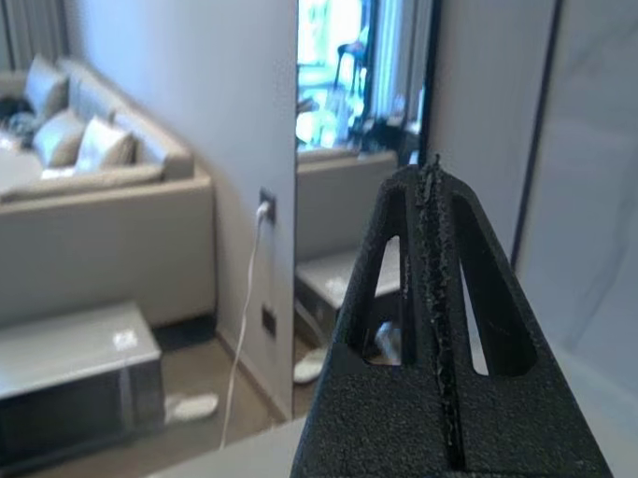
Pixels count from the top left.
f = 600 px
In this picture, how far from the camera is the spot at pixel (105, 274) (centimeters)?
That's 195.3 centimeters.
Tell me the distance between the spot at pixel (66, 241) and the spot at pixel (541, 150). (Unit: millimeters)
Estimated: 1470 millimeters.
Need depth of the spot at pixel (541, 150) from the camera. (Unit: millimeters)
About 858 millimeters from the camera.
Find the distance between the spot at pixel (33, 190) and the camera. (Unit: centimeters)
Approximately 184.5 centimeters.
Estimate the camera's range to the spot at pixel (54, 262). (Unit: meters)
It's 1.866 meters away.
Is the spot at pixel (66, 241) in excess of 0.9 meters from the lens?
Yes
